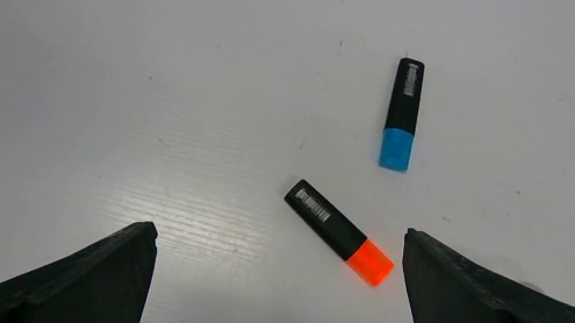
Operator: Width of the blue-capped highlighter at [400, 131] please. Reply in plain English.
Robot: Around 25 mm, I'd say.
Operator: How wide does the orange cap at [368, 262] measure? Reply in plain English.
Robot: Around 31 mm, I'd say.
Operator: How far does the orange cap at [368, 262] lie from the point of view of this shot? Reply in plain English.
Robot: Roughly 369 mm.
Operator: Guess how far the blue-capped highlighter at [400, 131] is from the lens. Reply in plain English.
Robot: Close to 395 mm.
Operator: how far between the orange cap at [368, 262] and the blue-capped highlighter at [400, 131]
Reply in plain English.
Robot: Roughly 115 mm in a straight line.
